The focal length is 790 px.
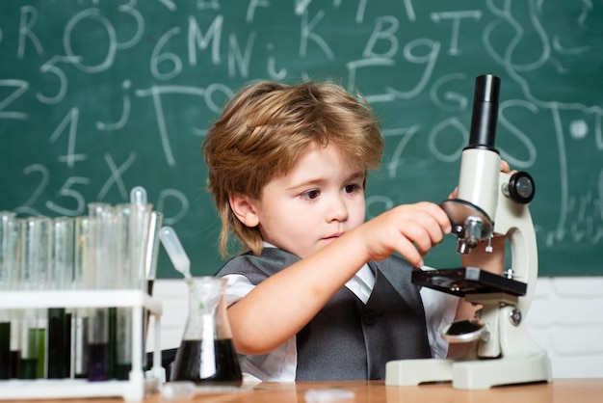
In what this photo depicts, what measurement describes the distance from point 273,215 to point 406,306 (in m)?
0.30

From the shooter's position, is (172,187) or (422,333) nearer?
(422,333)

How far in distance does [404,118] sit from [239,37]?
595 millimetres

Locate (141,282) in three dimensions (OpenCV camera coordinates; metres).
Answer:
(-0.18, 0.09, 0.89)

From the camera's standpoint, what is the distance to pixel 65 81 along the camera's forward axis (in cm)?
257

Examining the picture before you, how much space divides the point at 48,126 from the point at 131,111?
0.89 ft

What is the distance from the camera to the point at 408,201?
2.50m

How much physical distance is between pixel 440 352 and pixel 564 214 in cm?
116

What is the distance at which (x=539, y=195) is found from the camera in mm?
2502

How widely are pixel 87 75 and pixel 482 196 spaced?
1.86 meters

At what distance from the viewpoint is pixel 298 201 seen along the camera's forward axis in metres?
1.45

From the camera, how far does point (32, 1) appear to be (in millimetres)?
2600

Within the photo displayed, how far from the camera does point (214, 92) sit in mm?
2559

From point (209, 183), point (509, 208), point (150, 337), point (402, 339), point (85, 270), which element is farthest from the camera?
point (150, 337)

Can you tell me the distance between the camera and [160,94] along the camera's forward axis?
2562 millimetres

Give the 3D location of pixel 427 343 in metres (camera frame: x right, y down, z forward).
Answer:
(0.23, 0.26, 1.47)

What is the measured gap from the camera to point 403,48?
2572mm

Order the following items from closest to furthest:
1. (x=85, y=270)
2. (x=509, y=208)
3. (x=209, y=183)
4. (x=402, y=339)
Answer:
(x=85, y=270), (x=509, y=208), (x=402, y=339), (x=209, y=183)

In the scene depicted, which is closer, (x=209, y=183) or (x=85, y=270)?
(x=85, y=270)

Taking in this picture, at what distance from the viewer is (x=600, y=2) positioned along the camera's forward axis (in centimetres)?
257

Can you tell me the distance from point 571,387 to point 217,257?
1.61 m

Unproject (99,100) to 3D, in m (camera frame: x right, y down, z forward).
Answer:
(-0.65, -0.32, 2.56)

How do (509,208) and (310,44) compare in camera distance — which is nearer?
(509,208)
